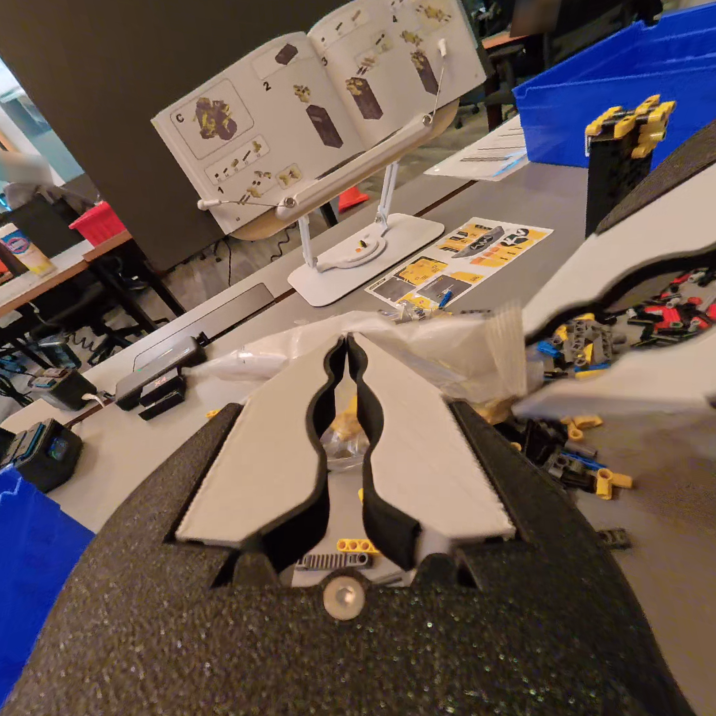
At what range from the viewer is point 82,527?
29.9cm

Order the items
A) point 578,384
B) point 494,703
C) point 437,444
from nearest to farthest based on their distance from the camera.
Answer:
point 494,703, point 437,444, point 578,384

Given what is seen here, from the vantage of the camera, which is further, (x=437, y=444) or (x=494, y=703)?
(x=437, y=444)

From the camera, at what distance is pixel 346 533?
0.240 m

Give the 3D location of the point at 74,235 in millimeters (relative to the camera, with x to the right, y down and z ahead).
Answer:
(-1881, -801, 2346)

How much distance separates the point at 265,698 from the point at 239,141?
0.437 metres

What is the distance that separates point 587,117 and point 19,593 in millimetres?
701

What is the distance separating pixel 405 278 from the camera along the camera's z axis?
46.2cm

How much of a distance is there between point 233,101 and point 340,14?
0.146 metres

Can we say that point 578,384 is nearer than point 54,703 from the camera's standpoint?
No

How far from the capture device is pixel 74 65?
333mm

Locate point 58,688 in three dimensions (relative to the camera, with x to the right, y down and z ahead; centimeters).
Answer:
(-3.9, 4.3, 4.3)

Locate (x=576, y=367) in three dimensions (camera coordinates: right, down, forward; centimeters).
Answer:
(16.0, 0.8, 26.7)

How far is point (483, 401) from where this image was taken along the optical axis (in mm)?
154

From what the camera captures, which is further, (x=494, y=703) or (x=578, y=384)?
(x=578, y=384)

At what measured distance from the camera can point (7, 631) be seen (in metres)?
0.188

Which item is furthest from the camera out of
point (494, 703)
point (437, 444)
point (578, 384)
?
point (578, 384)

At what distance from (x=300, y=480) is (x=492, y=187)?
610 millimetres

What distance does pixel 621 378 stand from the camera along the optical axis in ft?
0.427

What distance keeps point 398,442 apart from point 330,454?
0.211 meters

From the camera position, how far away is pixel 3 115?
16.076 feet

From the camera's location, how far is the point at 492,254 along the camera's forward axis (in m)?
0.429

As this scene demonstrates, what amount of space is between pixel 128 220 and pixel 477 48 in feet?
1.467
